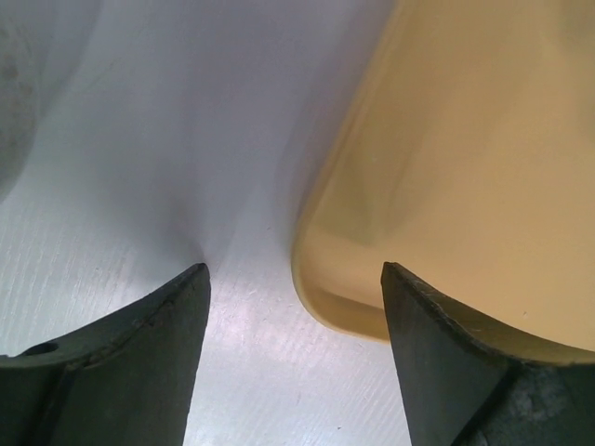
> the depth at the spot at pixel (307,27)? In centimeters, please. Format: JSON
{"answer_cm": 13.3}
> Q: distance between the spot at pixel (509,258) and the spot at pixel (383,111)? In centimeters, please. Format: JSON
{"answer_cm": 9.4}
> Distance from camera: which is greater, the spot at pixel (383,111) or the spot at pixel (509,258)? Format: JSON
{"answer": "spot at pixel (509,258)"}
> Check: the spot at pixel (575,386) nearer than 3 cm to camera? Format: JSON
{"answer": false}
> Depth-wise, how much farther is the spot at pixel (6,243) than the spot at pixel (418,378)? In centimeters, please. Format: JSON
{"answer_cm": 3.0}
